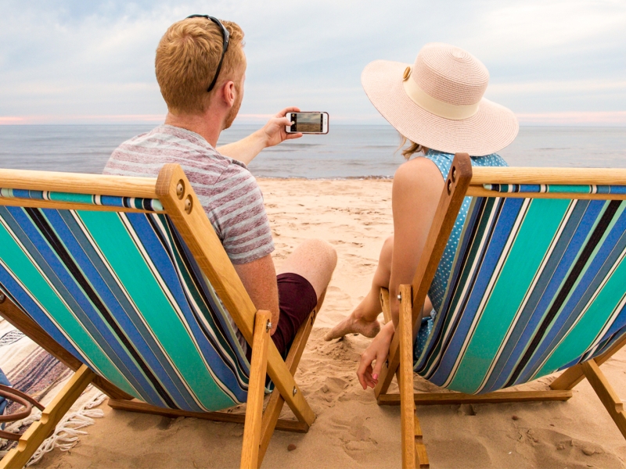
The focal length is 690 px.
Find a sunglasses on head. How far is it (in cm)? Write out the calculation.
Pixel: (223, 47)
Edges: (212, 16), (212, 88)
Size in the image = 88 - 16 = 72 px
Actual size ≈ 16.5 cm
Depth = focal length * actual size / size in the image = 690 * 16.5 / 72 = 158.1 cm
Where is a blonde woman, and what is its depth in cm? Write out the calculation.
Pixel: (419, 181)
Edges: (375, 385), (455, 48)
Size in the image = sqrt((455 - 375)^2 + (385 - 48)^2) = 346 px
Actual size ≈ 91.3 cm
Depth = focal length * actual size / size in the image = 690 * 91.3 / 346 = 182.1 cm
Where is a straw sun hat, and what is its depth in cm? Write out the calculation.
Pixel: (440, 101)
Edges: (365, 68), (516, 135)
Size in the image = sqrt((516 - 365)^2 + (135 - 68)^2) = 165 px
Actual size ≈ 43.5 cm
Depth = focal length * actual size / size in the image = 690 * 43.5 / 165 = 181.9 cm
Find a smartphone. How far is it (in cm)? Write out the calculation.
Pixel: (307, 123)
Edges: (285, 127), (327, 123)
Size in the image = sqrt((327 - 285)^2 + (127 - 123)^2) = 42 px
Actual size ≈ 12.8 cm
Depth = focal length * actual size / size in the image = 690 * 12.8 / 42 = 210.3 cm
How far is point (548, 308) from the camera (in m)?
1.534
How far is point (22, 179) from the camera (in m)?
1.241
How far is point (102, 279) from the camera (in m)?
1.415
